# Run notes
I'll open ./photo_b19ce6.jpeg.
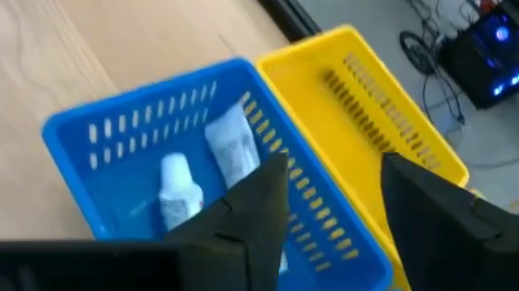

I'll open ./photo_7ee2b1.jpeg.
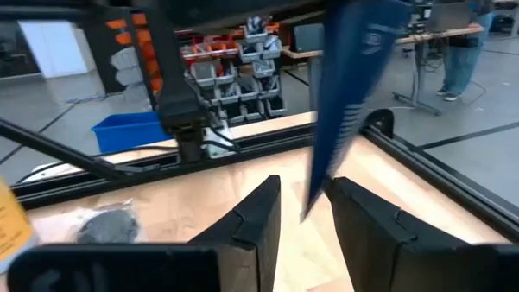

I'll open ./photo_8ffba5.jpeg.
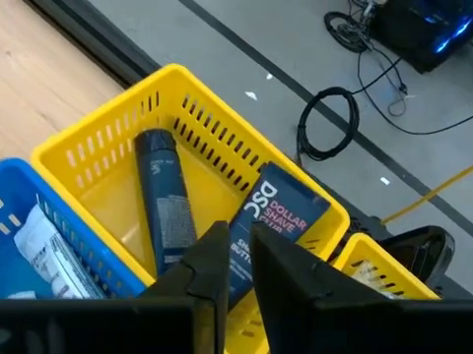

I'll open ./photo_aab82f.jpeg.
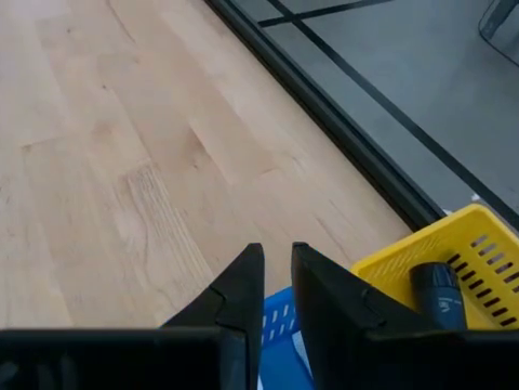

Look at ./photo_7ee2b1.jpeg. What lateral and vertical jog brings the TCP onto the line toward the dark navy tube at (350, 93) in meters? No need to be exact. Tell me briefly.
0.01 m right and 0.04 m up, roughly.

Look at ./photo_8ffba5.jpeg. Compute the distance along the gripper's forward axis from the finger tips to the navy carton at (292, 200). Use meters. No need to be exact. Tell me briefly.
Around 0.08 m forward.

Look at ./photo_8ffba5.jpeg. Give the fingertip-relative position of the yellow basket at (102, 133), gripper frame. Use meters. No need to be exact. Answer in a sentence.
It's 0.07 m left, 0.01 m up and 0.09 m forward.

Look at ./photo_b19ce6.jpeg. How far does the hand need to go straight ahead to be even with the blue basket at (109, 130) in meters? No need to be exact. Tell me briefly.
0.06 m ahead.

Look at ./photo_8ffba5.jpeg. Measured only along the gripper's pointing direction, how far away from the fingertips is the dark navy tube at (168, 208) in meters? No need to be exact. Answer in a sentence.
The dark navy tube at (168, 208) is 0.08 m ahead.

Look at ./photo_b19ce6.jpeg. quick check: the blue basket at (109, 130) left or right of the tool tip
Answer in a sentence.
Pretty sure it's left.

